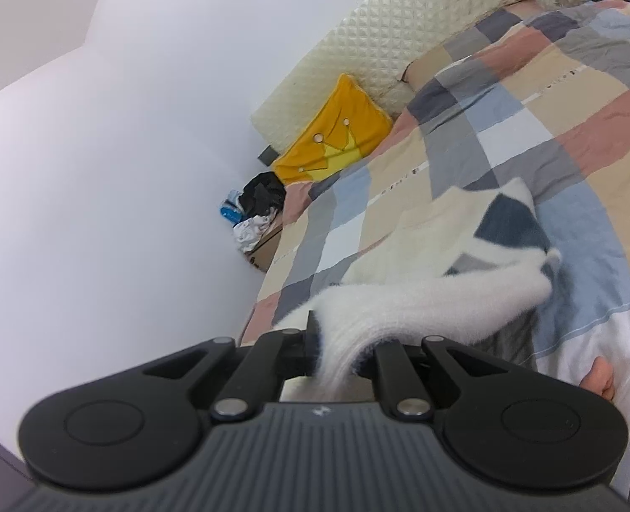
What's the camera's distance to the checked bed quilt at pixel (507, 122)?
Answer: 63.0 cm
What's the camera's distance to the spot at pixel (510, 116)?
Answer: 63.2 cm
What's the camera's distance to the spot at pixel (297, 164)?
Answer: 148.8 cm
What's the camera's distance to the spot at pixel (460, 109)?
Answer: 83.3 cm
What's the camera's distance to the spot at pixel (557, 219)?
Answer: 37.8 cm
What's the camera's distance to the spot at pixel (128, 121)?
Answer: 154.4 cm
